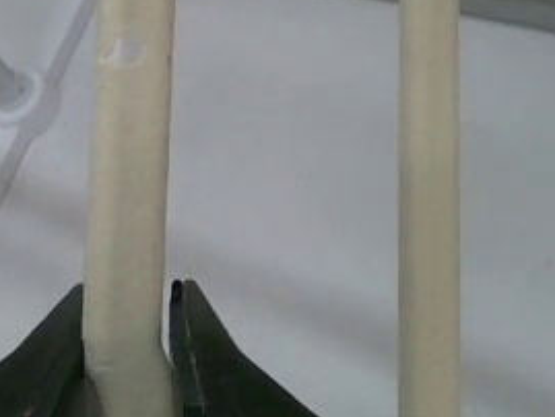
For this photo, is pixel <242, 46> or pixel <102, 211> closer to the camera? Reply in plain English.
Measured from the camera, the closer of pixel <242, 46> and pixel <102, 211> is pixel <102, 211>.
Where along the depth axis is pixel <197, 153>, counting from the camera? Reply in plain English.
Along the camera's viewing axis, pixel <197, 153> is 59.5 cm out.
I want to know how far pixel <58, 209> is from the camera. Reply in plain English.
Measured from the camera, pixel <58, 209> is 61.7 cm away.
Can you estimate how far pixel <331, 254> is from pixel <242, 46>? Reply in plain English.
The real-world distance between pixel <242, 46> and pixel <331, 254> is approximately 19.5 cm.
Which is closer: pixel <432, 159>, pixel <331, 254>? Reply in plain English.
Between pixel <432, 159> and pixel <331, 254>, the one more in the foreground is pixel <432, 159>.
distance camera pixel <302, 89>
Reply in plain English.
The camera's distance to pixel <302, 89> comes out to 58.8 cm.
